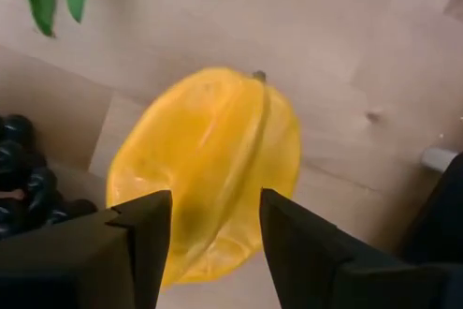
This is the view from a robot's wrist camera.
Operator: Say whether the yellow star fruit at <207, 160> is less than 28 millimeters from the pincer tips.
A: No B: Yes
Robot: B
